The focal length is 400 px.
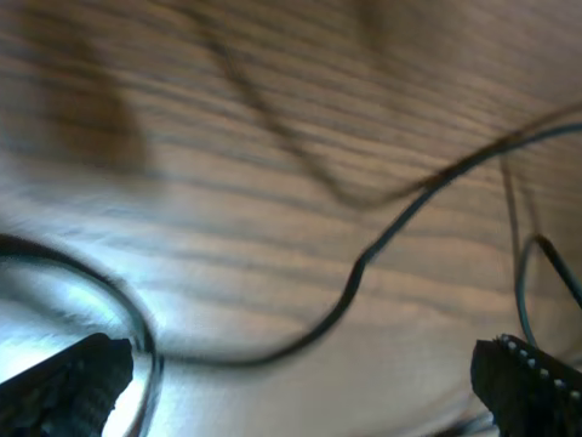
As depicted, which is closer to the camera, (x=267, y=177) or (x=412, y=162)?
(x=267, y=177)

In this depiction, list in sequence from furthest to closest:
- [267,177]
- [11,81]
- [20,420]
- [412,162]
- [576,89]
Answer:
1. [576,89]
2. [412,162]
3. [267,177]
4. [11,81]
5. [20,420]

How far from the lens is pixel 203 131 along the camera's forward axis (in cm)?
13.6

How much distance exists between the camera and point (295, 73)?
0.141 metres

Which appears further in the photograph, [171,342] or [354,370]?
[354,370]

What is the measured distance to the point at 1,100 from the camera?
0.113 metres

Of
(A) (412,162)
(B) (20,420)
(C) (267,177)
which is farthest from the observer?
(A) (412,162)

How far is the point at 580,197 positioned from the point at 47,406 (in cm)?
27.3

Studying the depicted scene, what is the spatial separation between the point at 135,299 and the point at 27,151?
0.200 ft

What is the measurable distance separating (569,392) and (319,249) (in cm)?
11.0

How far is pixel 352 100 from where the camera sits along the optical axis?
15.2 cm

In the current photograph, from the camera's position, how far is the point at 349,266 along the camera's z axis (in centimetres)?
18.0

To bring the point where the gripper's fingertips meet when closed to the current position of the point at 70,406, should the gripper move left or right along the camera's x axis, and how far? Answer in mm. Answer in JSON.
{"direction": "left", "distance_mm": 48}

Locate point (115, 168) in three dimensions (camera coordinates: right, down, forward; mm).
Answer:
(-57, -16, 129)

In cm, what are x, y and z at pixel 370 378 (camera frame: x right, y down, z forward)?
(4.3, 8.7, 21.2)

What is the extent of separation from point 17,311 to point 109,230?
0.132ft

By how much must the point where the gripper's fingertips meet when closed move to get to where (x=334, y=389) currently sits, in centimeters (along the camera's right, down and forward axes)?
(2.0, 5.5, 11.0)

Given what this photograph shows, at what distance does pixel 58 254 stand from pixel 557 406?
0.142 meters

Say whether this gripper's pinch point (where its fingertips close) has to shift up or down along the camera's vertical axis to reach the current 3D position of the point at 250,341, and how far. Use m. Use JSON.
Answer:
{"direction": "down", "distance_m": 0.020}

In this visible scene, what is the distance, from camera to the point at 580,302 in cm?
26.8

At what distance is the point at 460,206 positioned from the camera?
0.194 meters

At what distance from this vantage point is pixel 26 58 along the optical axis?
0.365 ft

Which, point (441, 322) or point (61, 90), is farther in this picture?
point (441, 322)

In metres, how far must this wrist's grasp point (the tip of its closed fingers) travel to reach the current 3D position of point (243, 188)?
0.072

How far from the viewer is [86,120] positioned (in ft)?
0.400

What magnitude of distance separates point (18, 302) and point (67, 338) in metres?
0.021

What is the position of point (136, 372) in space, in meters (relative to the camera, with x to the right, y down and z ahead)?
(-0.061, 0.061, 0.157)
